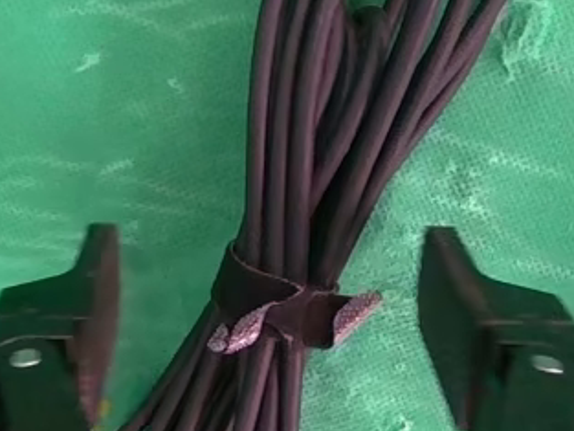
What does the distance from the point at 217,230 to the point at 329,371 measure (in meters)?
0.042

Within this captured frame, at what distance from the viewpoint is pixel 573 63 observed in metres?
0.165

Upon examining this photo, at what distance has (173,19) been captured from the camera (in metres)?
0.154

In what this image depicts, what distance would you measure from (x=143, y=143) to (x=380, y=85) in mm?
50

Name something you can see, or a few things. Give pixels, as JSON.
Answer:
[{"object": "data cable", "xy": [365, 37]}]

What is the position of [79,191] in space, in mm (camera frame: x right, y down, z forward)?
(-45, -5, 164)

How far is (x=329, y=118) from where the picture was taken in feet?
0.484

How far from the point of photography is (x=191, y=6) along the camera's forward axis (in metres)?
0.153

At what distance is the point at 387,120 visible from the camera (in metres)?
0.145

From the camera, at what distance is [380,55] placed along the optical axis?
0.476ft

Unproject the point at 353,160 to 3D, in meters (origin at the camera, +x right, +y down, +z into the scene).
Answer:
(0.012, -0.010, 0.149)

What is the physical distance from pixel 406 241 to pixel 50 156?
7.9 cm

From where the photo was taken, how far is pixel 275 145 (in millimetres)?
144

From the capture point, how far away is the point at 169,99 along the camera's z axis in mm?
159
